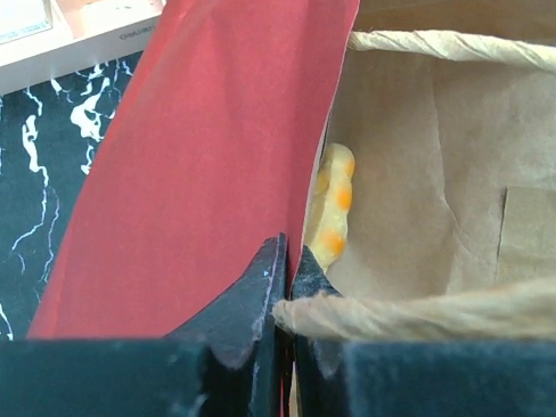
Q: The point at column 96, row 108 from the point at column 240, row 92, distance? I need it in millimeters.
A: 323 millimeters
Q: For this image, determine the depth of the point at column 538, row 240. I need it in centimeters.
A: 26.2 centimeters
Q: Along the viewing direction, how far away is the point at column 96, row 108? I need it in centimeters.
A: 43.5 centimeters
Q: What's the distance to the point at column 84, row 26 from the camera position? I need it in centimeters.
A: 44.1 centimeters
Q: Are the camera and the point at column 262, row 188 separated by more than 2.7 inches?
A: yep
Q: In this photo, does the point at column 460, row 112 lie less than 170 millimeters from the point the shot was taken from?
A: nope
